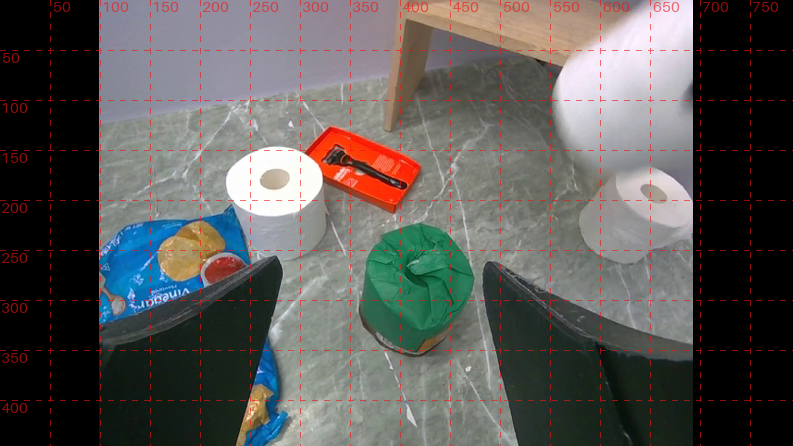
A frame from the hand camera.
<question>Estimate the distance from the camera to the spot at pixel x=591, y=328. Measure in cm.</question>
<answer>approx. 7.9 centimeters</answer>
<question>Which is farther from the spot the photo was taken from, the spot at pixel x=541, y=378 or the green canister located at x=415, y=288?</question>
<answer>the green canister located at x=415, y=288</answer>
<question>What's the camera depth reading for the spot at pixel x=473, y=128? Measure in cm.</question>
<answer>approx. 68.4 centimeters</answer>
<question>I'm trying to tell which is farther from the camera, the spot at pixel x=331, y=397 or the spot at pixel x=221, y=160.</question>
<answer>the spot at pixel x=221, y=160</answer>
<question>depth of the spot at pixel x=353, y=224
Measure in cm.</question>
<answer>approx. 53.1 centimeters</answer>
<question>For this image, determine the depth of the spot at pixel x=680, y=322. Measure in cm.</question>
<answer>approx. 50.0 centimeters</answer>
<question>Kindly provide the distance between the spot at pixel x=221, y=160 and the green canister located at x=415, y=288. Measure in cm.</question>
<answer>approx. 40.0 centimeters</answer>
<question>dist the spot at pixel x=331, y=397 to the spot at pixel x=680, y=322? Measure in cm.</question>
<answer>approx. 48.1 centimeters</answer>
